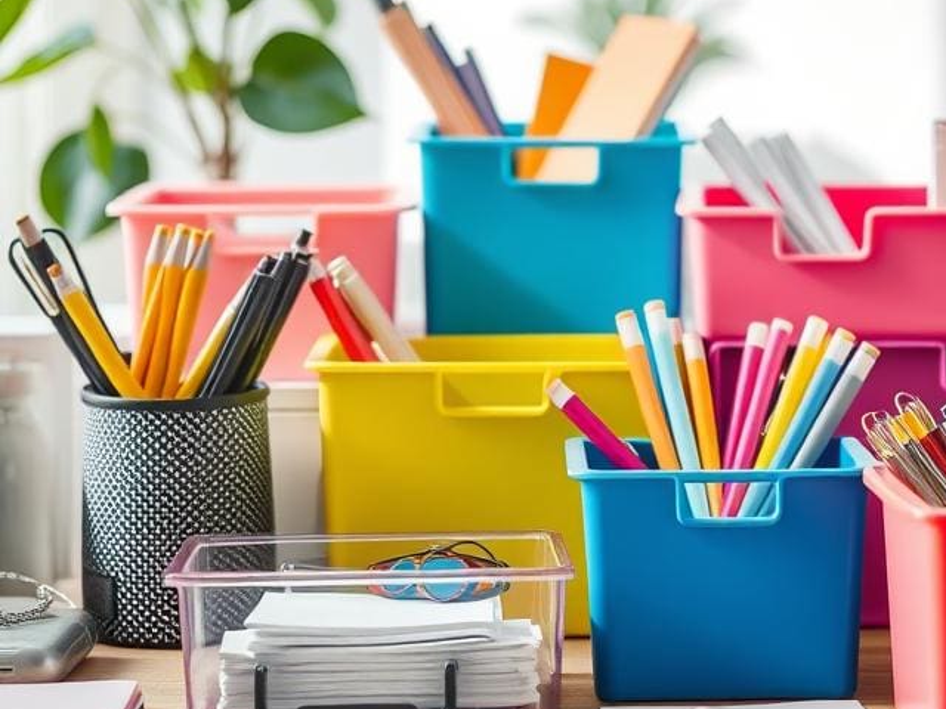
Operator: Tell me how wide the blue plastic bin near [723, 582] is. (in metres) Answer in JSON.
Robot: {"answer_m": 0.13}
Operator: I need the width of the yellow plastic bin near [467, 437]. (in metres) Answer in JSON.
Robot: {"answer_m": 0.17}
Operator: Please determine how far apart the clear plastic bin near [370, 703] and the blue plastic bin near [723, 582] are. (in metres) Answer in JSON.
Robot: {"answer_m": 0.18}
